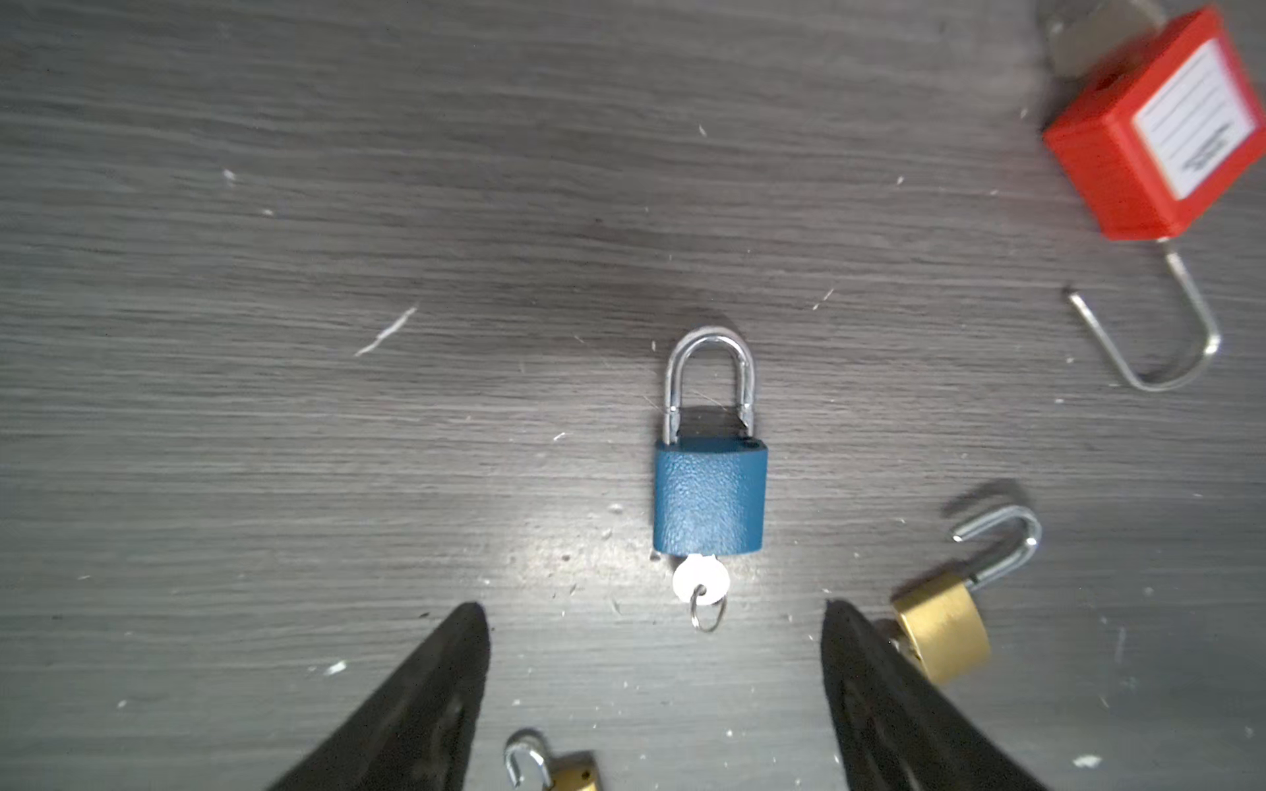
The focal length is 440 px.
Query: A point one quarter of the way from the blue padlock near (x=709, y=470) toward the red lock lies on which side of the blue padlock near (x=709, y=470), right or left?
Result: Right.
Query: From the viewpoint of someone looking back toward the camera, is the blue padlock near (x=709, y=470) left of the brass-coloured padlock near (x=938, y=616)?
Result: No.
Query: Which side edge of the frame is the red lock closest to: left or right?
Result: Right.
